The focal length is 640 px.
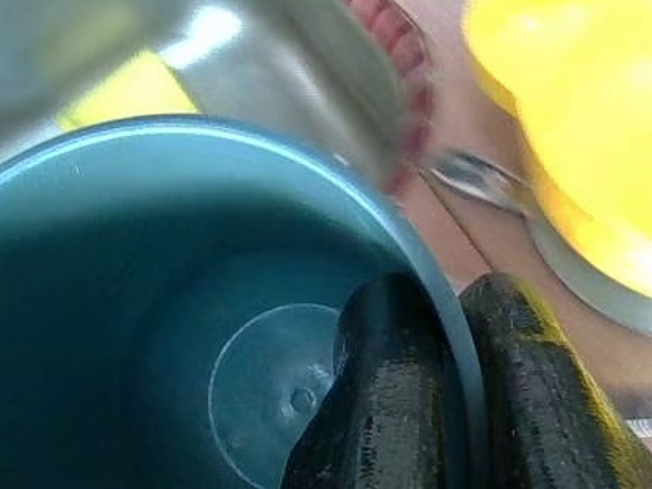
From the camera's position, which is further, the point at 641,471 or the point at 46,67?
the point at 46,67

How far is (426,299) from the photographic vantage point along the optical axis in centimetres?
6.4

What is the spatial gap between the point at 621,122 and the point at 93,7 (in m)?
0.393

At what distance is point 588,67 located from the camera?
0.197 m

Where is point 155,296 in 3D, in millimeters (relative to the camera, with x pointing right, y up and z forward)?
(-29, -9, 111)

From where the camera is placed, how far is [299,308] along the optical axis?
12.2 centimetres

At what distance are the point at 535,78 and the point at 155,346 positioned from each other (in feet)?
0.448

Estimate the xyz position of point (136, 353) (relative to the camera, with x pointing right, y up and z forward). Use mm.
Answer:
(-33, -19, 114)

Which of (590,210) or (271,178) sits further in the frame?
(590,210)

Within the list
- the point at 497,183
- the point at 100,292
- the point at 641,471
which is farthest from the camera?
the point at 497,183

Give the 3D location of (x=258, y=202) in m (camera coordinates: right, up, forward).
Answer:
(-0.008, 0.005, 0.081)

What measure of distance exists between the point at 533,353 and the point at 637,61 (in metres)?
0.178

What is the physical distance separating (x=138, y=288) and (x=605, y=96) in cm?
16.3

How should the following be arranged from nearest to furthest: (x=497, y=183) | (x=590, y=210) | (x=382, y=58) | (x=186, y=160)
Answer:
1. (x=186, y=160)
2. (x=590, y=210)
3. (x=497, y=183)
4. (x=382, y=58)

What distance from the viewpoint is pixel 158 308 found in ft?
0.373

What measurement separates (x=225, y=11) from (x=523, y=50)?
35.5cm

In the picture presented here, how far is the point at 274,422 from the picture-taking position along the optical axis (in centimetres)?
11.9

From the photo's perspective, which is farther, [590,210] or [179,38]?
[179,38]

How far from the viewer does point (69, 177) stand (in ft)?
0.236

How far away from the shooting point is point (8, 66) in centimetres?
47.3

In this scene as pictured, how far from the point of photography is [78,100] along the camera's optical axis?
19.85 inches

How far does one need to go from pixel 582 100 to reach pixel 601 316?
0.071m

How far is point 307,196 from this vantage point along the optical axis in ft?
0.235
